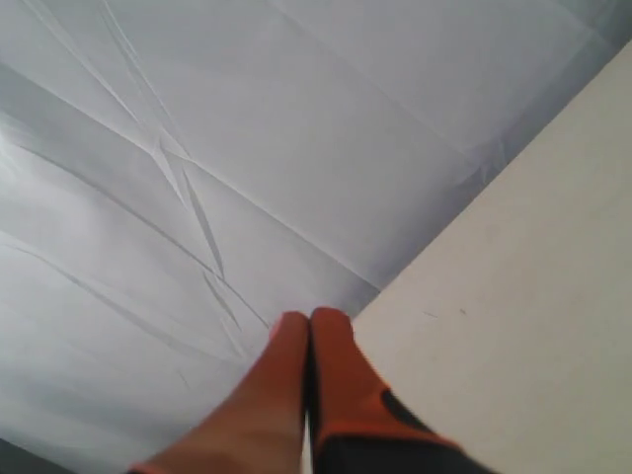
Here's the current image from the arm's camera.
Determine whether the point at 607,316 or the point at 170,42 is closer to the camera.
point at 607,316

Range to the backdrop @ 198,148? Use m. Digits only.
0.646

Please report the distance between the lens and the point at 297,69. Use m. Digits only.
0.606

how far away is the point at 488,356 from the camera in this shot
Use m. Digits only.
0.442

The point at 100,351 and the point at 414,159: which is further from the camera?
point at 100,351

The point at 386,251: less than 0.3m from camera?
no

Tell me the distance between the point at 297,69 and the backdrop @ 198,148. Use m. Digits only.
0.166

